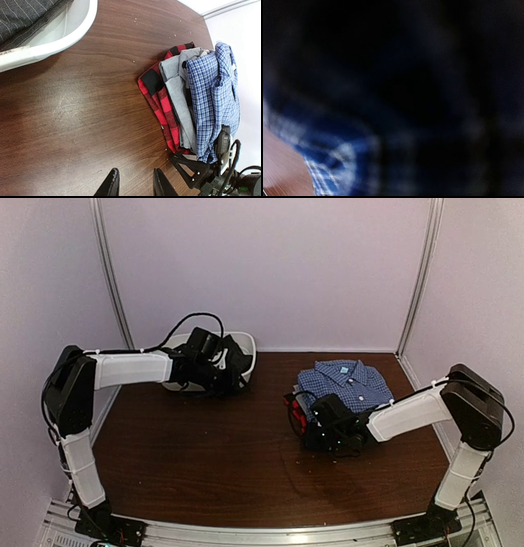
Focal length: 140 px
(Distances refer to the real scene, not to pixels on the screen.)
Query: Could you work out the distance between the point at (224, 70) and the point at (210, 14)?
Result: 56.0 cm
Query: Could you work out the distance between the point at (91, 21) and the point at (216, 103)?
Result: 19.4 cm
Query: Could you work out the distance between the point at (253, 57) and the point at (103, 26)?
Result: 63.6 cm
Query: Of the point at (153, 147) and the point at (103, 26), is the latter farther from the camera?
Result: no
Query: When you look at this picture and think about how far things are from the camera, which would you say is nearer, the point at (91, 21) or the point at (210, 14)?
Result: The point at (91, 21) is in front.
Query: What is the distance between the camera and the point at (224, 70)?
Result: 19.5 cm, roughly.
Query: Along the viewing direction, how far away is the point at (253, 57)?
Result: I'd estimate 43.8 cm.
Query: Tell me how far into the scene the point at (216, 103) sits, measured from the camera.
Result: The camera is 18.0 cm from the point at (216, 103).
